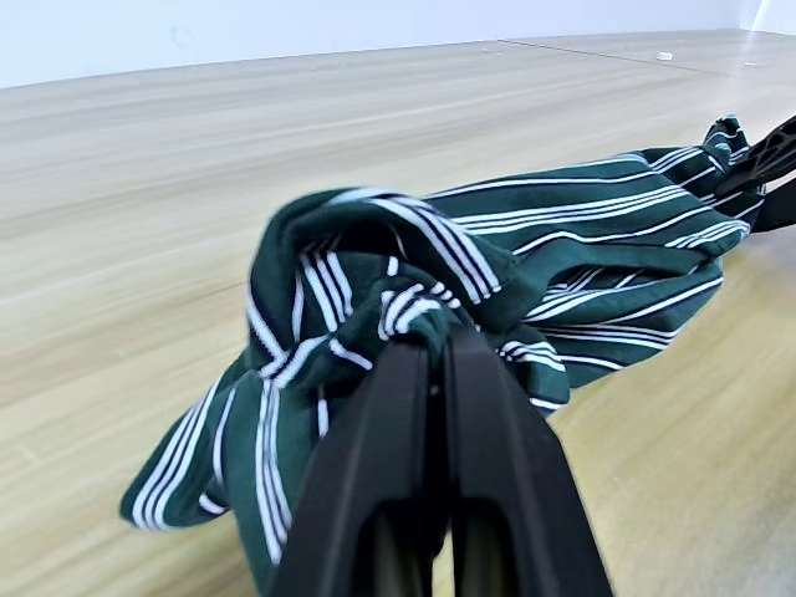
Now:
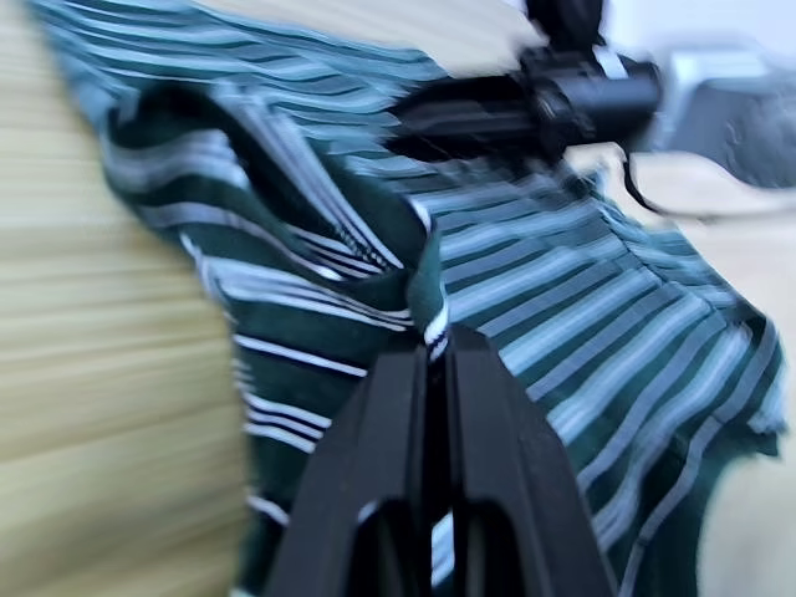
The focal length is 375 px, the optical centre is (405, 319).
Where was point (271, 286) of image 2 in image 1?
hidden
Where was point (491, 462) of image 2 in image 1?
on the gripper
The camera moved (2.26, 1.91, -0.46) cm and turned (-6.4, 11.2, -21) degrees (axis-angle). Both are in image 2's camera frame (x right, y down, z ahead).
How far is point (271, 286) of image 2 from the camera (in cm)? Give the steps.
In image 1: hidden, so can't triangulate
Estimated depth ≈ 15.3 cm
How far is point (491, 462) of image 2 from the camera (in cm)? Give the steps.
In image 1: it moves with the camera, so can't triangulate
Estimated depth ≈ 5.7 cm
